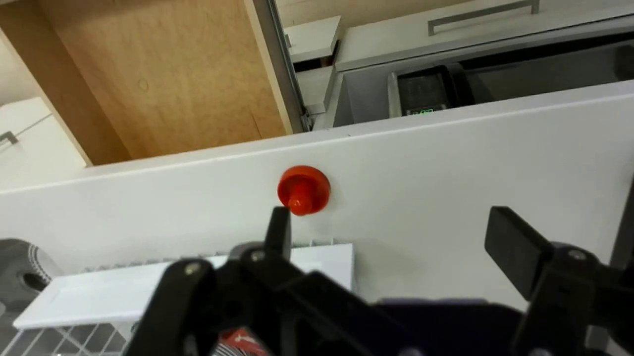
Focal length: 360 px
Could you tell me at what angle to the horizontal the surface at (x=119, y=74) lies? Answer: about 1°
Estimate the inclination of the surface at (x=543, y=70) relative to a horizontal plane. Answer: about 83°
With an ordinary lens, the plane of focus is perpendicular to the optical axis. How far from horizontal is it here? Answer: about 36°
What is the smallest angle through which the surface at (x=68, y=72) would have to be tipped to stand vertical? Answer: about 2°
